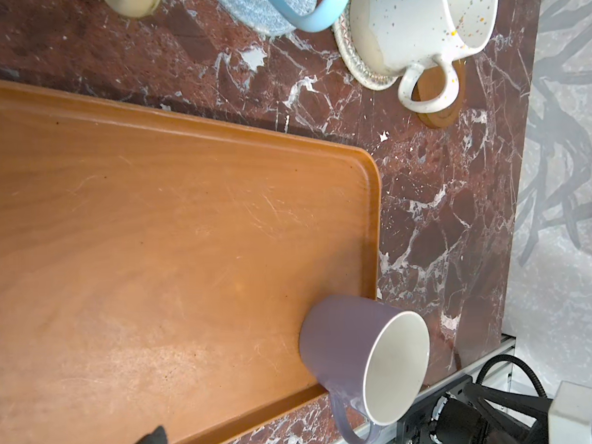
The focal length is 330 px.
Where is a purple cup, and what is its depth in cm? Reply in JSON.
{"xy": [363, 340], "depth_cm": 24.5}
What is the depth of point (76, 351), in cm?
19.2
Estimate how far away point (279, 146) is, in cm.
26.4
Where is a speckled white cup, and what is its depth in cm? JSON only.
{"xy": [421, 20], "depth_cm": 24.0}
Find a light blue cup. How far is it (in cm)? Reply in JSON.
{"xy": [324, 20], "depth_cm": 17.8}
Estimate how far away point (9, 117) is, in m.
0.162
